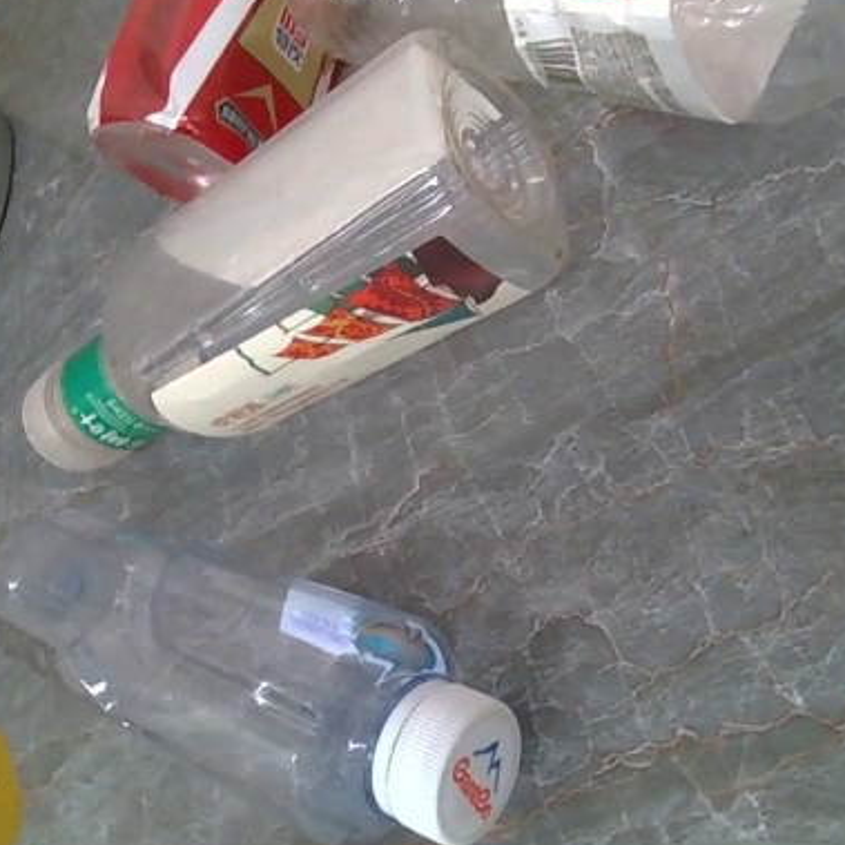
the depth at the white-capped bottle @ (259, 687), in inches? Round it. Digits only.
8
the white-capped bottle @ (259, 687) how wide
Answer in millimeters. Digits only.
50
